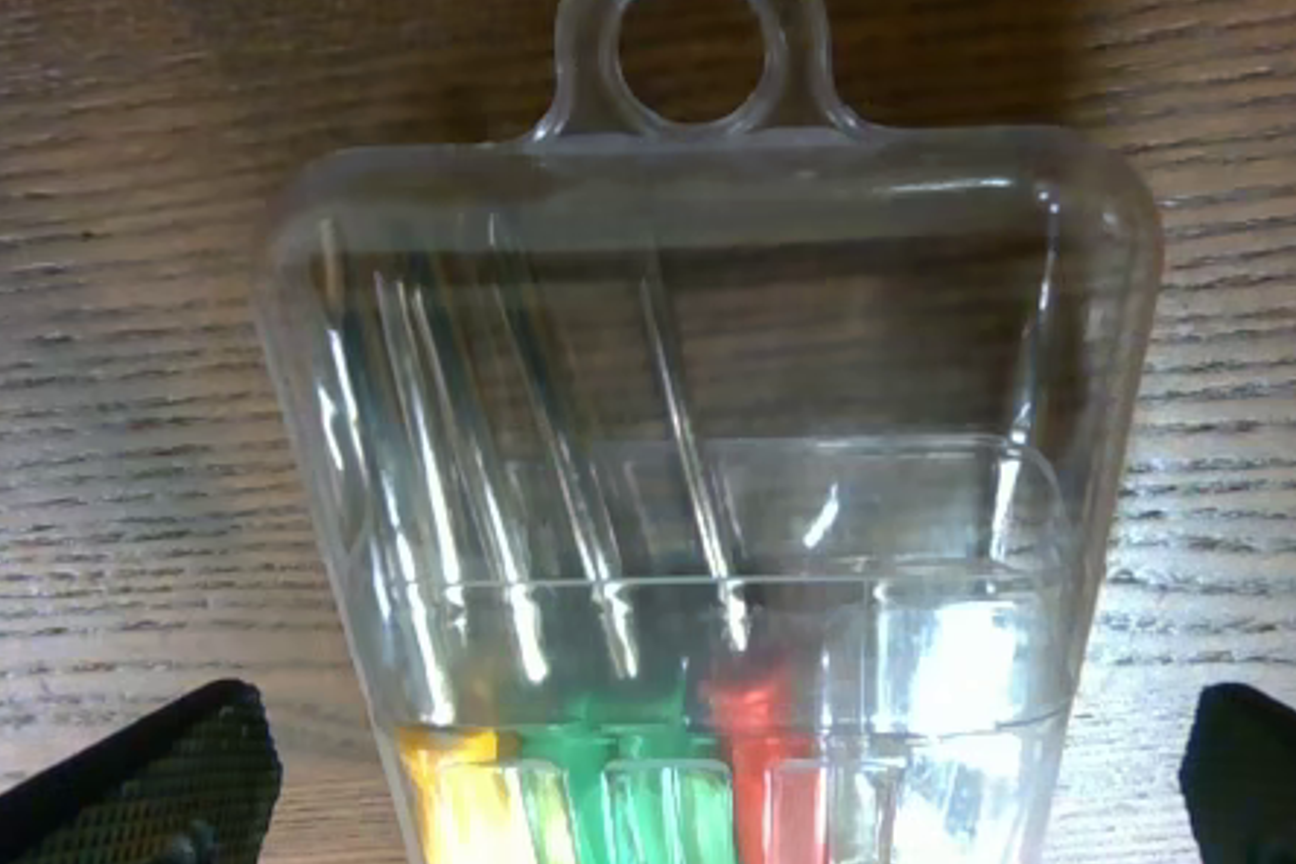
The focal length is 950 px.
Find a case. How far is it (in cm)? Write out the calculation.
Position in the image: (707, 363)
Edge pixels: (284, 408), (1131, 408)
Apparent span = 1131 - 284 = 847 px
True span ≈ 8.8 cm
Depth = focal length × true span / apparent span = 950 × 8.8 / 847 = 9.9 cm
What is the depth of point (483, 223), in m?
0.084
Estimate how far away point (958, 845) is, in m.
0.110
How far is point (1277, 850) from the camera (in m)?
0.080
